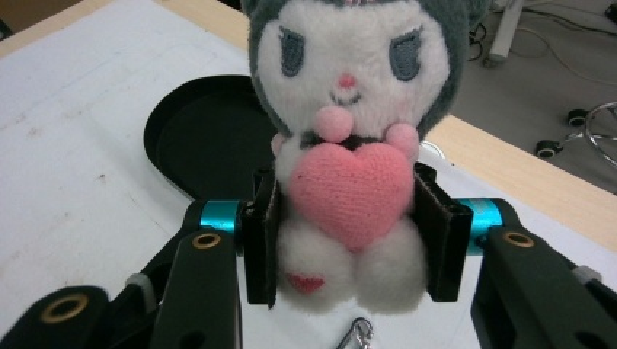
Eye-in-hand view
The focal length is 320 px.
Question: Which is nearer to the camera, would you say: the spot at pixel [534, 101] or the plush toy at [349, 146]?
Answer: The plush toy at [349, 146]

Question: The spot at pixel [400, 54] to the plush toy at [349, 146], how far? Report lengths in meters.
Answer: Around 0.027 metres

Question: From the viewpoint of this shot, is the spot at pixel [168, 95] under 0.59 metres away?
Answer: Yes

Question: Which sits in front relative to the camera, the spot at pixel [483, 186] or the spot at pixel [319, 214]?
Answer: The spot at pixel [319, 214]

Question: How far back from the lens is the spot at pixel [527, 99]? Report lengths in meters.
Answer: Around 1.254 metres

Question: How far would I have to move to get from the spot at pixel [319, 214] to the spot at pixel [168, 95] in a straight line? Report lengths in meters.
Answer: Around 0.343 metres

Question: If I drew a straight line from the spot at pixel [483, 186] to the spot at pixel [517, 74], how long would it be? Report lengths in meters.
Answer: Around 1.304 metres

